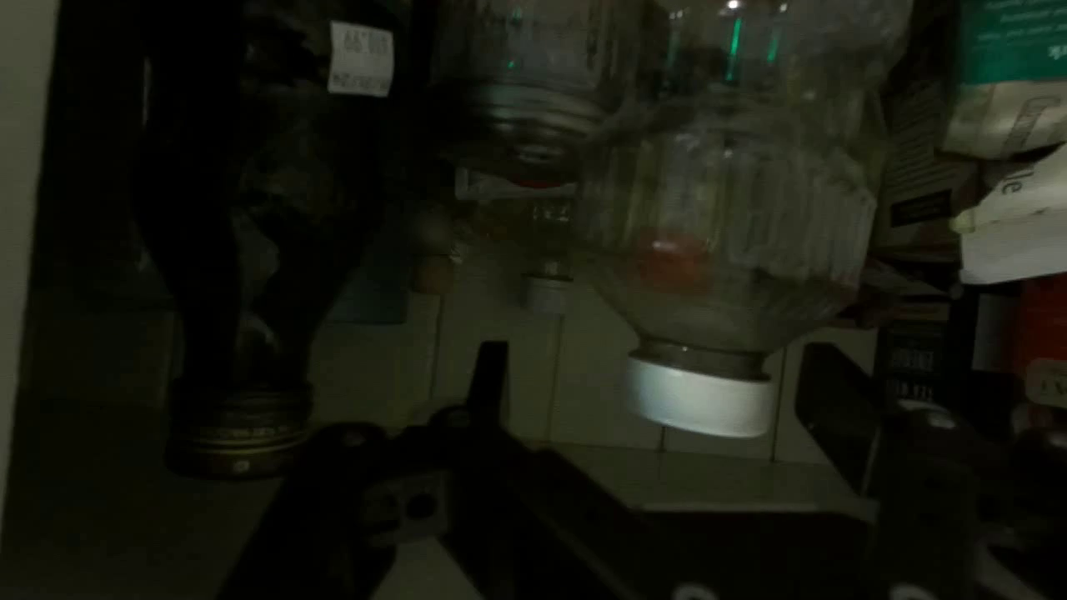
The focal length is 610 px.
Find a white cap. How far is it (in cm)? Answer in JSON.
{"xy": [709, 405], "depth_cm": 14.7}
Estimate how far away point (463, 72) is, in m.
0.191
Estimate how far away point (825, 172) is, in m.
0.140
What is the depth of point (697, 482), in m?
0.385
